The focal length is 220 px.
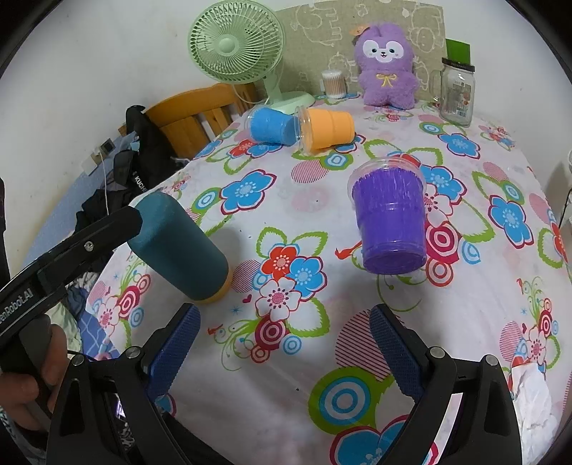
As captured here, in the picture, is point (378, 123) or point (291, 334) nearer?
point (291, 334)

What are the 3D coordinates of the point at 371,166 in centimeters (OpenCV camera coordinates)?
(7.4, -6.7, 16.9)

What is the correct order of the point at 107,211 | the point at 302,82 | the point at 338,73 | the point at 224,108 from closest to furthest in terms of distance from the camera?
the point at 338,73
the point at 302,82
the point at 224,108
the point at 107,211

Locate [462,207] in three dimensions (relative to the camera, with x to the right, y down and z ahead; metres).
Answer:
(0.208, -0.044, 0.192)

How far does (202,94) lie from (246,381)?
0.822 meters

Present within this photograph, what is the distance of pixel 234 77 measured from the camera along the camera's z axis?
374mm

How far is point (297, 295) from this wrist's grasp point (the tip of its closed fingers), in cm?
6.5

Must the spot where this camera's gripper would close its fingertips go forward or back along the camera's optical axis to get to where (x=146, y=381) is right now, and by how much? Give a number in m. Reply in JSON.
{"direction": "back", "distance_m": 0.073}

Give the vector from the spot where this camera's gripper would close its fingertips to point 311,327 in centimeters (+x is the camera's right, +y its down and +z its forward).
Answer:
(2.1, 3.2, 4.3)

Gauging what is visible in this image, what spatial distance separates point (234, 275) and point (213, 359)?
89 millimetres

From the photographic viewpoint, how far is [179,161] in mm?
931

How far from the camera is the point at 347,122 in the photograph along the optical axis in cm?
28.0

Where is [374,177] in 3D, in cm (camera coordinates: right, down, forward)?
(7.3, -5.5, 16.3)

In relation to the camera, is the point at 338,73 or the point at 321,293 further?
the point at 338,73

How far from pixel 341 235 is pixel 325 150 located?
0.172 m

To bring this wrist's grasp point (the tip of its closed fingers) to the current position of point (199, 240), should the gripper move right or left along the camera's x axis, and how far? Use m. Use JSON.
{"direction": "left", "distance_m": 0.072}

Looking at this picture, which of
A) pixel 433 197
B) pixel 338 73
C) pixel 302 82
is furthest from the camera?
pixel 302 82

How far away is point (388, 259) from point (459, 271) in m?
0.086

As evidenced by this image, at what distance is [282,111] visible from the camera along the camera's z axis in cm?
45.7

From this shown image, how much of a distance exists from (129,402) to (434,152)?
40.1 cm

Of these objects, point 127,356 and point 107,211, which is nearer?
point 127,356

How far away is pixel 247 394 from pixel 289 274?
0.383ft

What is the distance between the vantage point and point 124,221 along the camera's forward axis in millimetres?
101

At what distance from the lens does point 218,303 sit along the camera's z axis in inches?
8.23

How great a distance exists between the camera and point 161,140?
2.680 ft

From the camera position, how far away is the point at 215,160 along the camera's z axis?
404 millimetres

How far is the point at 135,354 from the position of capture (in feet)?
0.210
